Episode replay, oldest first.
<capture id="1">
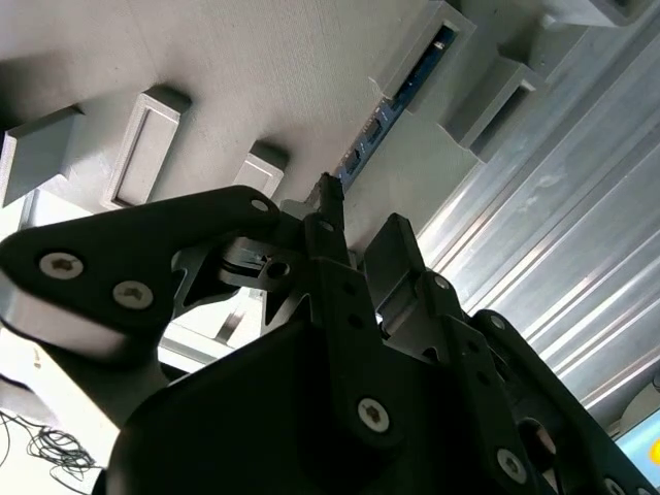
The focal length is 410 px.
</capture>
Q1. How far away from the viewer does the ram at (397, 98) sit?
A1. 15.1 cm

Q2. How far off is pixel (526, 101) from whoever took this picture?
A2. 14.9 cm

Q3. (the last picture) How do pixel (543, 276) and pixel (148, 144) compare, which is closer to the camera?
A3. pixel (148, 144)

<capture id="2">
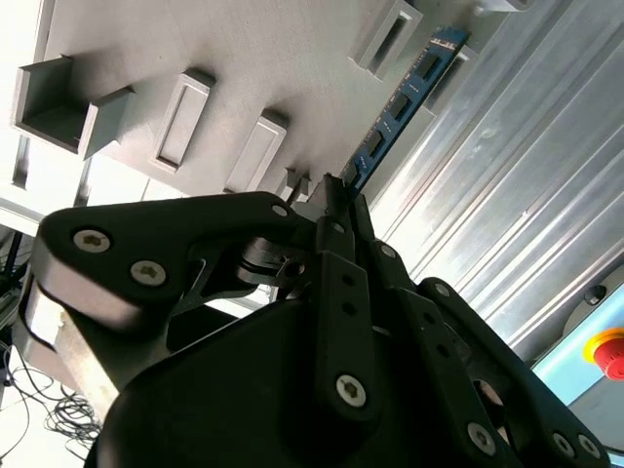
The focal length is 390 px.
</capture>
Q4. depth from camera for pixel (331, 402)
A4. 6.2 cm

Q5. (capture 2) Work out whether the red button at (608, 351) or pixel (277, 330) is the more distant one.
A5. the red button at (608, 351)

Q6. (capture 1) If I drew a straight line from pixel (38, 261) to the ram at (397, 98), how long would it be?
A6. 12.5 cm

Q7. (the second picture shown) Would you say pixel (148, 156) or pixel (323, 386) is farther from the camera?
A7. pixel (148, 156)

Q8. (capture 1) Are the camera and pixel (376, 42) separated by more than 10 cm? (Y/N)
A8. Y

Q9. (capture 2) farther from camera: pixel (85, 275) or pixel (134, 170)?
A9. pixel (134, 170)

